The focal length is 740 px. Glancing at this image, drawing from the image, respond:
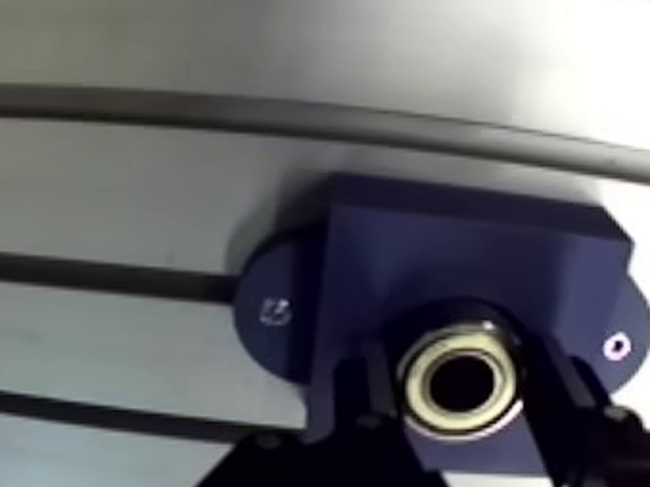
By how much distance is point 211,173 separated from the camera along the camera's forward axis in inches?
7.47

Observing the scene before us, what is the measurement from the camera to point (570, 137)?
183mm

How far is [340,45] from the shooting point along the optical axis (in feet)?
0.575

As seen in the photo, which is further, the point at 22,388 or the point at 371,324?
the point at 22,388

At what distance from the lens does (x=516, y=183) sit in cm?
18.9

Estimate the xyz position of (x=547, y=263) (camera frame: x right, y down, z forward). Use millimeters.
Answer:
(53, 4, 170)

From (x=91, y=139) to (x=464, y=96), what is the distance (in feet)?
0.318

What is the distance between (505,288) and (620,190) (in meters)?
0.048

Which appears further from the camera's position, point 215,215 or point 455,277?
point 215,215

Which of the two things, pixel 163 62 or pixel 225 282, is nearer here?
pixel 163 62

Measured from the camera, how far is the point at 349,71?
0.178 meters

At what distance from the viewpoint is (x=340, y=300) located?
17.4 cm

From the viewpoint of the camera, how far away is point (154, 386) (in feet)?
0.710

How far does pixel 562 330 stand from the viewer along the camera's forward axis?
177 mm

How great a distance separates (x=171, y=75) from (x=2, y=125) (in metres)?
0.050

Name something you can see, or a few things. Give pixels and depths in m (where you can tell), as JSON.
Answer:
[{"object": "dark blue housing", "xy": [482, 254], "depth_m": 0.169}, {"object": "metal ring bearing", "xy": [463, 382]}]

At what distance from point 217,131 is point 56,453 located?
0.124m

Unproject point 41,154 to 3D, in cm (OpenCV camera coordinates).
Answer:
(-7.6, -2.5, 18.8)
